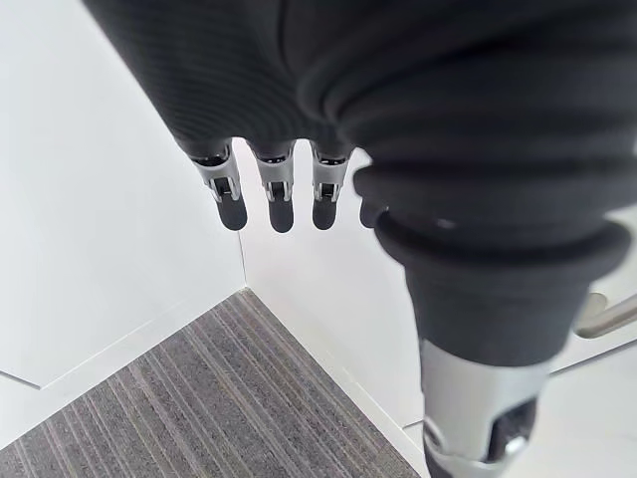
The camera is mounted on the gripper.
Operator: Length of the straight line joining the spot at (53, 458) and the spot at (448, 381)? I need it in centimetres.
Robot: Approx. 70.2 centimetres.
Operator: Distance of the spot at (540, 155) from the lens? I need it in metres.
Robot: Approx. 0.046 metres.
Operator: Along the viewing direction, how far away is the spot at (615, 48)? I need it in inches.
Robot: Approx. 1.6 inches.
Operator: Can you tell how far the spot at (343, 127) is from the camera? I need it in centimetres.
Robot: Approx. 6.5 centimetres.
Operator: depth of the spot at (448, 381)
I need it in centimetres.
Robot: Approx. 7.1 centimetres.
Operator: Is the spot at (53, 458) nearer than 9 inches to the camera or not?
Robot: No.
